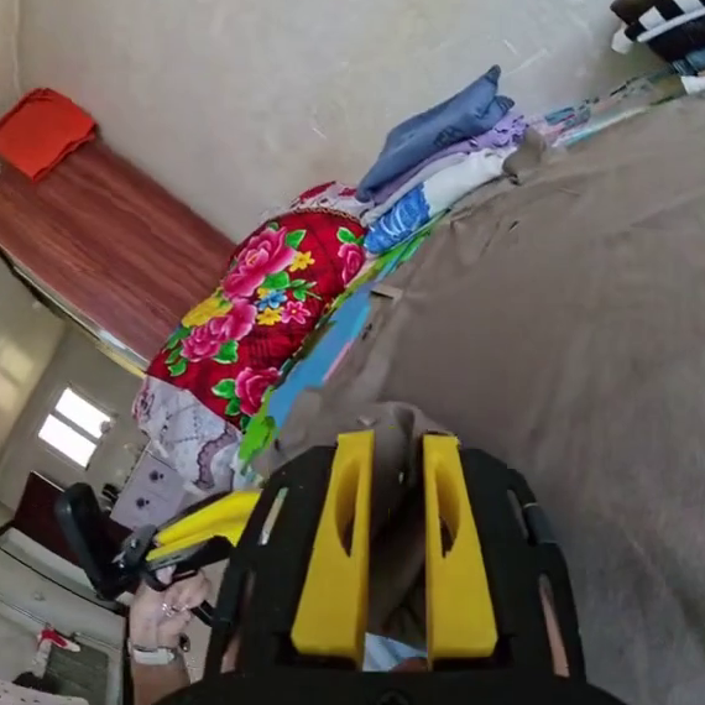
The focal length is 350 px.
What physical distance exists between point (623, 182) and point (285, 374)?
65.0 centimetres

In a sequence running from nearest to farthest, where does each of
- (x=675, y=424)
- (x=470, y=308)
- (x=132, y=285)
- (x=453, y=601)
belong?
(x=453, y=601) → (x=675, y=424) → (x=470, y=308) → (x=132, y=285)

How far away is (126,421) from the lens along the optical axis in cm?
377.3

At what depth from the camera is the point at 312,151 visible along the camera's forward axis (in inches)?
41.58

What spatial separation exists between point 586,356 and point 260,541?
178mm

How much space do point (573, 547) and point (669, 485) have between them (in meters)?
0.04

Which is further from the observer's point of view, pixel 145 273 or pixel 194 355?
pixel 145 273

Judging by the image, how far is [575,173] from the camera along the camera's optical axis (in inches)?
13.17

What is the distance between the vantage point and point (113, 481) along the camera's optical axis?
3490 mm

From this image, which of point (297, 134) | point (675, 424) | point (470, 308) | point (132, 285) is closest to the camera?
point (675, 424)

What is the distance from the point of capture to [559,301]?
213 millimetres

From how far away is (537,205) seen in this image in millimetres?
357

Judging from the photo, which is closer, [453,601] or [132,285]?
[453,601]

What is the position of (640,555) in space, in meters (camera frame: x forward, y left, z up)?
(0.078, -0.098, -0.064)

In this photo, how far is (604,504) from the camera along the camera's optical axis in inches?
4.06

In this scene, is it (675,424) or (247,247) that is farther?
(247,247)

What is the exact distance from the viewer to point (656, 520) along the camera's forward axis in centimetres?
8.2

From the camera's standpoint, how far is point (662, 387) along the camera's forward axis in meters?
0.11

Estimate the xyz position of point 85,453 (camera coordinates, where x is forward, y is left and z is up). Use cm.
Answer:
(347.0, 327.3, -99.5)

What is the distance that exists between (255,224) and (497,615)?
5.194ft

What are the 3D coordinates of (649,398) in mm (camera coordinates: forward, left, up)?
(115, -127, -13)

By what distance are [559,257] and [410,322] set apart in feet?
0.58

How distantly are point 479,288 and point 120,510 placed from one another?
167.64 inches
